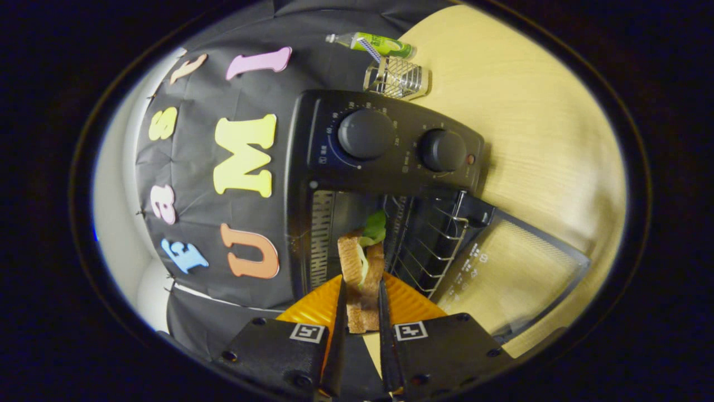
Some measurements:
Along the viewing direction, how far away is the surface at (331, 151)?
0.111 m
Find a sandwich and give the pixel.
(361, 273)
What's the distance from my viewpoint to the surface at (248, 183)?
0.648 m
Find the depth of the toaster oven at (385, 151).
0.112 m
